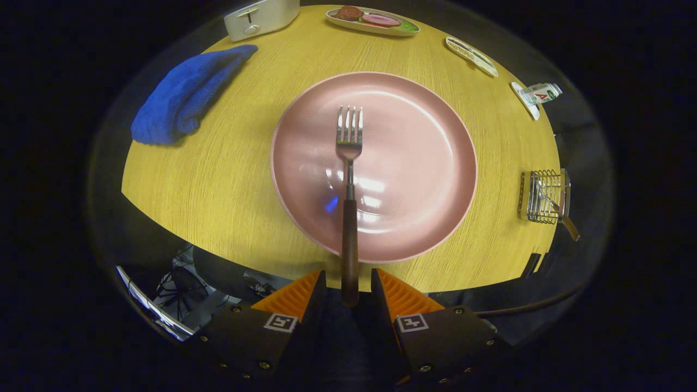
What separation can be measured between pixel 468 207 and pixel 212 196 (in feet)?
0.903

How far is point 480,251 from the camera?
19.5 centimetres

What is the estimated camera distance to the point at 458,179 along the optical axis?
17.1 centimetres

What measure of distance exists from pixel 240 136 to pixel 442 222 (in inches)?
9.52

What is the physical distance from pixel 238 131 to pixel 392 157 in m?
0.171

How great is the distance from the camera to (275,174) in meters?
0.130

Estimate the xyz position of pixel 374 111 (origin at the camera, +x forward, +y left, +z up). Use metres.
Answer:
(0.163, -0.022, 0.104)

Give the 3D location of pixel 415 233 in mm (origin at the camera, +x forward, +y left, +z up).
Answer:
(170, -64, -41)

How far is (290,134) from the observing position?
0.462ft

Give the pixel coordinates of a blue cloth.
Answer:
[184,98]

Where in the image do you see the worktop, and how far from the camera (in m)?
(228, 179), 0.148 m

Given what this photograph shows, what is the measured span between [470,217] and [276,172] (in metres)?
0.229

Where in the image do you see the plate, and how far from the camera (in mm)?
[435,125], 168 mm

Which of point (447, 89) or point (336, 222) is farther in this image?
point (447, 89)

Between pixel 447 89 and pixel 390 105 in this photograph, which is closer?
pixel 390 105

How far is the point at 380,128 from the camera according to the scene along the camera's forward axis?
0.166 m

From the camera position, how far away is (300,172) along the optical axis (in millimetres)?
154

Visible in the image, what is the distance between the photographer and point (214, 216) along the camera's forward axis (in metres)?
0.145

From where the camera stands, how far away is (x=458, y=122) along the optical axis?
154mm
